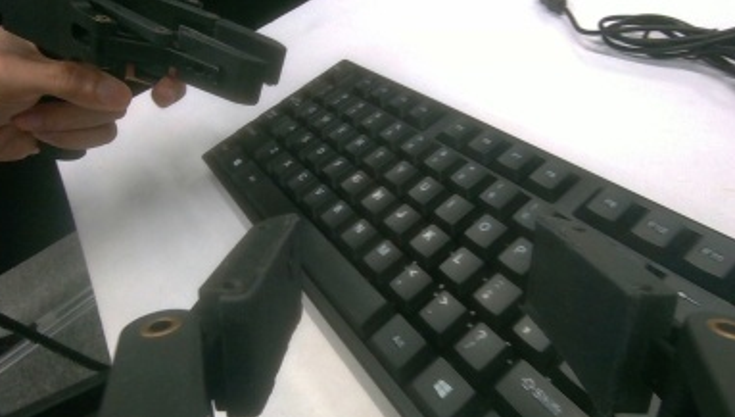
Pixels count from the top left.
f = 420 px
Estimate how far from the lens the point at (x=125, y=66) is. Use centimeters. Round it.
20
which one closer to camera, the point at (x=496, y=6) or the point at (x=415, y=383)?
point at (x=415, y=383)
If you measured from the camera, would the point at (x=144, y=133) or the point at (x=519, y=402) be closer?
point at (x=519, y=402)
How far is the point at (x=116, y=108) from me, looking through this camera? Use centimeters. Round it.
23
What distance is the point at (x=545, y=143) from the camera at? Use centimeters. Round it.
23
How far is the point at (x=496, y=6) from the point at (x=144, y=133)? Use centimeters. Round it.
32
